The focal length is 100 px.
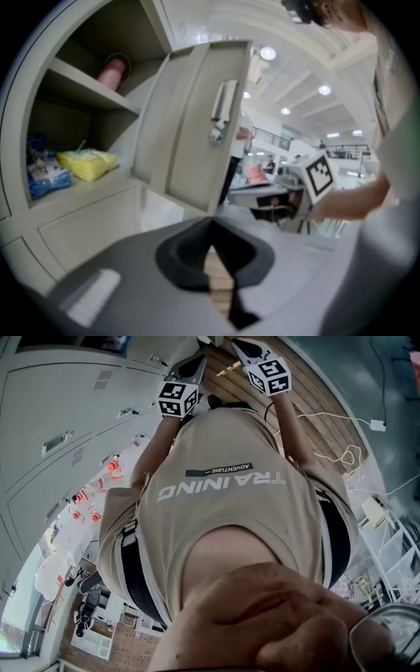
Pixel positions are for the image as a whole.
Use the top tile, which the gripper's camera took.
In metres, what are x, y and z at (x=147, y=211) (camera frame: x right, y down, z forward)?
(-0.231, 0.155, 0.313)

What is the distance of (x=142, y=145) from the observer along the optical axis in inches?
8.74

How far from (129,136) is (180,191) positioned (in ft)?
0.879

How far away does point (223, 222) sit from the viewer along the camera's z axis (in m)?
0.094

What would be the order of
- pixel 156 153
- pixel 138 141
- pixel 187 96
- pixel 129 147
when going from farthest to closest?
pixel 129 147 > pixel 138 141 > pixel 156 153 > pixel 187 96

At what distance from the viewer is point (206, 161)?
168mm

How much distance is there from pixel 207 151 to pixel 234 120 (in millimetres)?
70

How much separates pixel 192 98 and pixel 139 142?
17.9 cm

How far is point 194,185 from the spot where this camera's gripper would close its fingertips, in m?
0.079

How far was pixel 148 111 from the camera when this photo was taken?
0.215 metres

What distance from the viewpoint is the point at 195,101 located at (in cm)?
17.2

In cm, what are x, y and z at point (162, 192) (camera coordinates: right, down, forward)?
(-10.1, 4.9, 19.3)

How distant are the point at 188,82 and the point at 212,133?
5.70 inches

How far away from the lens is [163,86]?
20.1cm

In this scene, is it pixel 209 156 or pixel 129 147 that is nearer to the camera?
pixel 209 156

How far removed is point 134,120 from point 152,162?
195 mm

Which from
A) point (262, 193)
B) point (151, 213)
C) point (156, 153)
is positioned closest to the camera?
point (262, 193)

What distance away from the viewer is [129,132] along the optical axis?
0.856ft

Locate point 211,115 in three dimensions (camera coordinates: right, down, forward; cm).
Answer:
(0.2, -9.8, 16.4)

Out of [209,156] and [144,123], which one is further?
[144,123]

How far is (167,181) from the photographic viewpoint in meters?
0.192

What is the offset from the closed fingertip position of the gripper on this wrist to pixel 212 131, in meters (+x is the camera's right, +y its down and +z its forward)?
(-0.004, -0.116, 0.045)

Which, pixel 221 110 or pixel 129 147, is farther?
pixel 129 147

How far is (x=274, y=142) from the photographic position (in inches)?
174.60

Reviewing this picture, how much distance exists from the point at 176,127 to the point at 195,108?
0.052 meters

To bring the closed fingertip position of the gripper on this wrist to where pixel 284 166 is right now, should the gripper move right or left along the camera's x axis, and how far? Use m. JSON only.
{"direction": "right", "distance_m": 0.141}

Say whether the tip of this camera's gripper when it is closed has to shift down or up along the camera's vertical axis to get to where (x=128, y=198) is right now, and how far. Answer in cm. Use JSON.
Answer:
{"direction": "down", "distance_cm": 3.2}
